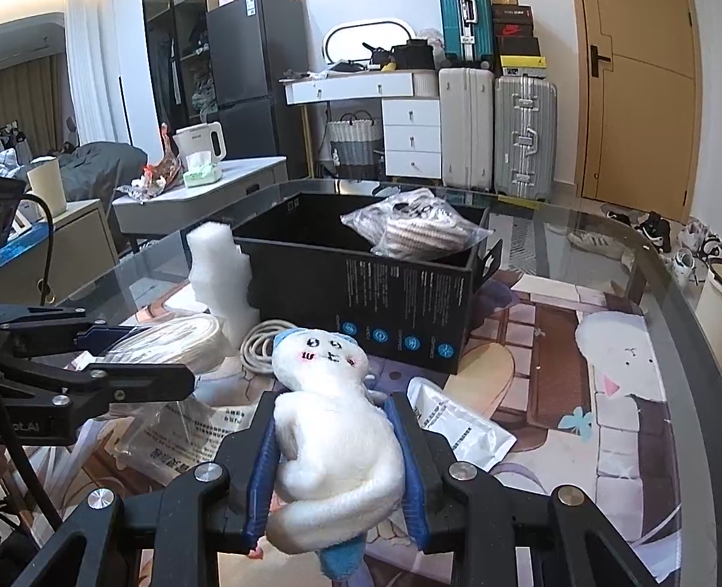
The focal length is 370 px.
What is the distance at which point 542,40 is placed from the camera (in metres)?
1.694

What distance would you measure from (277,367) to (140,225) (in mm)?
1425

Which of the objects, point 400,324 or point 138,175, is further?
point 138,175

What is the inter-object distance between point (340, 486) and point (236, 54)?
270.4 centimetres

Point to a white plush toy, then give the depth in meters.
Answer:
(335, 427), 0.090 meters

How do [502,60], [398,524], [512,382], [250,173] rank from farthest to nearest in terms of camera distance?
1. [502,60]
2. [250,173]
3. [512,382]
4. [398,524]

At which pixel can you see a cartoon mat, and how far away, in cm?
(615,379), 20.7 cm

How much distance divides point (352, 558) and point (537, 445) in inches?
5.33

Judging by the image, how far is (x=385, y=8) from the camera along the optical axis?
75.74 inches

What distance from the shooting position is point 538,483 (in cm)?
15.2

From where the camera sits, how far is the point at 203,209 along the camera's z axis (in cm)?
112.7

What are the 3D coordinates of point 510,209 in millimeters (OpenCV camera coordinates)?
(250, -141, 565)

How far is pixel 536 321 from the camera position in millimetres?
270

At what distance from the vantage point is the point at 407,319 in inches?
8.61

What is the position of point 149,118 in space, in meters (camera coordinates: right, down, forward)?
(-1.853, -1.613, 2.613)

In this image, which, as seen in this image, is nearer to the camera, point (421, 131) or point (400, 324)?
point (400, 324)

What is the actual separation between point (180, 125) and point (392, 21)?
6.181 feet

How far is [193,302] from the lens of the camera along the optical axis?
31.8 cm

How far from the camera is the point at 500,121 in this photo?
1.716 m
